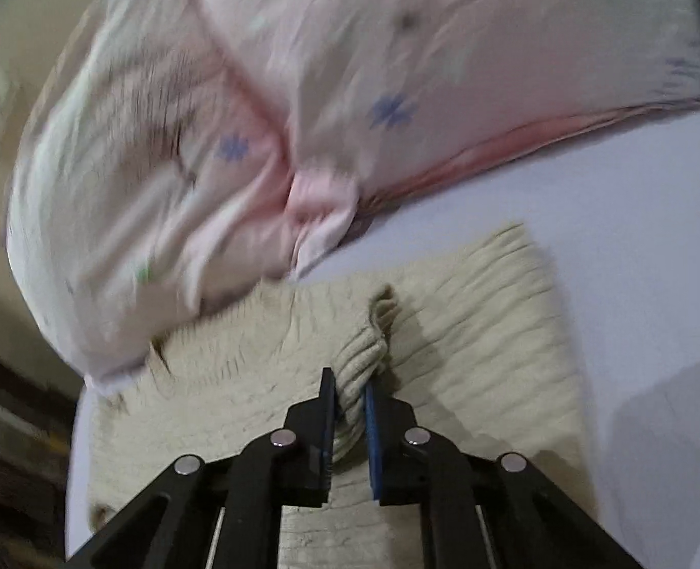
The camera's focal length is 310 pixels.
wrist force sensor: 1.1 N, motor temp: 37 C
Question: How far from the camera would you say the surface at x=180, y=304 is (centimetres)?
Answer: 24.2 centimetres

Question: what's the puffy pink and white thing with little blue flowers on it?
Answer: It looks like a pillow in a floral cover.

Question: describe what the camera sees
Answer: A black two-jaw gripper is pinching a fold of beige ribbed fabric on a pale lavender sheet, with pink and white floral bedding behind it.

Question: In terms of distance from the camera, by what margin does the surface at x=307, y=154 exceed the surface at x=329, y=99 (centimetres)?
Answer: 3.5 centimetres

Question: If you stretched a string from the point seen at x=367, y=346 straight to the surface at x=421, y=71, how long would it be (centimetres)?
Answer: 14.5 centimetres

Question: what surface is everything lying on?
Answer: a pale lavender bed sheet

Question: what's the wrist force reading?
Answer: 1.1 N

Question: please estimate depth for the point seen at x=367, y=346
Answer in centimetres.
Answer: 11.8 centimetres

